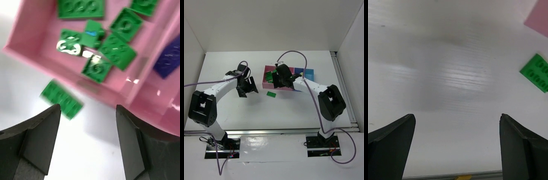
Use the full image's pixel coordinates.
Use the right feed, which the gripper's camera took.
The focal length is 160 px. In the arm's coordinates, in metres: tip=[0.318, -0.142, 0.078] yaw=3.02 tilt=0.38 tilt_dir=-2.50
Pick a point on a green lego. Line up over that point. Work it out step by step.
Green lego: at (540, 73)
Going straight down, the gripper lands at: (438, 84)
Error right in the picture ≈ 0.138 m
Error up in the picture ≈ 0.004 m
Picture right, in the arm's axes = (cos(yaw), sin(yaw)) = (cos(3.02), sin(3.02)) = (-0.993, 0.121)
Picture up, in the arm's axes = (-sin(yaw), cos(yaw)) = (-0.121, -0.993)
Move = error right * picture right + error up * picture up = 0.138 * (-0.993, 0.121) + 0.004 * (-0.121, -0.993) = (-0.138, 0.013) m
New position = tip + move = (0.318, -0.142) + (-0.138, 0.013) = (0.180, -0.129) m
Distance to move = sqrt((-0.138)^2 + 0.013^2) = 0.139 m
Lined up before moving (within 0.02 m)? 0.139 >= 0.02, so no
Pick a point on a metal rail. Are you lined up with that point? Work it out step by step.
Metal rail: at (449, 178)
Going straight down, the gripper lands at: (438, 84)
Error right in the picture ≈ 0.009 m
Error up in the picture ≈ -0.244 m
Picture right, in the arm's axes = (cos(yaw), sin(yaw)) = (cos(3.02), sin(3.02)) = (-0.993, 0.121)
Picture up, in the arm's axes = (-sin(yaw), cos(yaw)) = (-0.121, -0.993)
Move = error right * picture right + error up * picture up = 0.009 * (-0.993, 0.121) + (-0.244) * (-0.121, -0.993) = (0.021, 0.243) m
New position = tip + move = (0.318, -0.142) + (0.021, 0.243) = (0.339, 0.101) m
Distance to move = sqrt(0.021^2 + 0.243^2) = 0.244 m
Lined up (within 0.02 m)? 0.244 >= 0.02, so no
